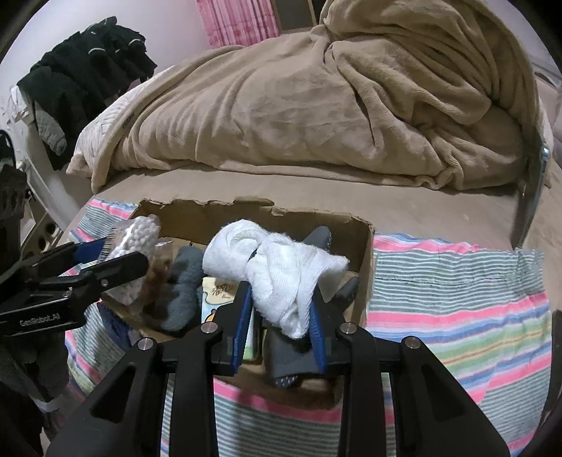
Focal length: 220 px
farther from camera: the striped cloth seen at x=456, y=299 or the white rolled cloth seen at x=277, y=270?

the striped cloth

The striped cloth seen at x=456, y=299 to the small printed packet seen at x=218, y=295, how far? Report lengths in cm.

approx. 22.4 cm

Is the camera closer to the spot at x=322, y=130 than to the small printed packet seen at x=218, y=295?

no

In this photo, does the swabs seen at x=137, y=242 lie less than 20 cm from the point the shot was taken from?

yes

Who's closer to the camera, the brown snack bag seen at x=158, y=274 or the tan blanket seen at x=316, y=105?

the brown snack bag

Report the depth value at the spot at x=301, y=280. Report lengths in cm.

approx. 10.4 cm

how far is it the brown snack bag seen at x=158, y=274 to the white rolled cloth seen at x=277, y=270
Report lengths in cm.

approx. 14.6 cm

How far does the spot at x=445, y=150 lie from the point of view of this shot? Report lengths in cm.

approx. 23.4 cm

